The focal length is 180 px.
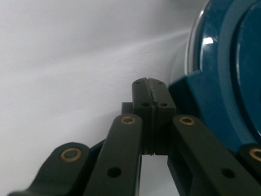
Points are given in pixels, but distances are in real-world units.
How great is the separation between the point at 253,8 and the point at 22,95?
0.484ft

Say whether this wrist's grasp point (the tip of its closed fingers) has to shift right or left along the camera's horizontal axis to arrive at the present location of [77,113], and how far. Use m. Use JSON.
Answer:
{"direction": "left", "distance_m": 0.050}

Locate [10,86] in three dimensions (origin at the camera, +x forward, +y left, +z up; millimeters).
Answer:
(119, 81, 7)

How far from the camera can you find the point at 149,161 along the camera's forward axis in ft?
0.437

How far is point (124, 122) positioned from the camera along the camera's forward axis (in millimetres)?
76

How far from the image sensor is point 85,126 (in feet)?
0.408

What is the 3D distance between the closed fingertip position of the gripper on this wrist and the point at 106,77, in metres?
0.045

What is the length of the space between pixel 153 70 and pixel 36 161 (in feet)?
0.350

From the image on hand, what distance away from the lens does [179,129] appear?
2.75 inches

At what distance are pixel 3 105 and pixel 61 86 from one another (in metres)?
0.038

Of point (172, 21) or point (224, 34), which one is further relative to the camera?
point (172, 21)

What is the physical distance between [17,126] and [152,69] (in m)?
0.105

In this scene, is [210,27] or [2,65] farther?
[2,65]

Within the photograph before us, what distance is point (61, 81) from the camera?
5.01 inches

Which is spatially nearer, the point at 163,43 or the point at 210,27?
the point at 210,27

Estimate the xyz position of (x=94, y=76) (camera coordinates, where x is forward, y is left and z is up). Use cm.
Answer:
(13.3, 2.7, 1.6)

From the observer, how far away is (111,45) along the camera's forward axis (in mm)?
141

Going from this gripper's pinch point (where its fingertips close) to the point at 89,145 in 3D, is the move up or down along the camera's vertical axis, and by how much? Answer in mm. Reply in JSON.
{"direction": "down", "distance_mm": 26}

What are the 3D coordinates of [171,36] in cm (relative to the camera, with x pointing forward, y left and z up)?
(15.4, -3.6, 5.4)

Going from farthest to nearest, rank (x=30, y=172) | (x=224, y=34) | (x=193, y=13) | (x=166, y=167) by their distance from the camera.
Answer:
(x=193, y=13)
(x=166, y=167)
(x=30, y=172)
(x=224, y=34)

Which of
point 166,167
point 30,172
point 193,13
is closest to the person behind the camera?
point 30,172

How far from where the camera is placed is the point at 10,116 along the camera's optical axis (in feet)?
0.383

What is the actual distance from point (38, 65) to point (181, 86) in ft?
0.324

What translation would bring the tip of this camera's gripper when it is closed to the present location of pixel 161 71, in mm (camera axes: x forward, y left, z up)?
(34, -12, 29)

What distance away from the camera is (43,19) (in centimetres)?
13.1

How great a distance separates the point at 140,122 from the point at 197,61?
0.042 metres

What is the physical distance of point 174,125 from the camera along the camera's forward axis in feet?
0.241
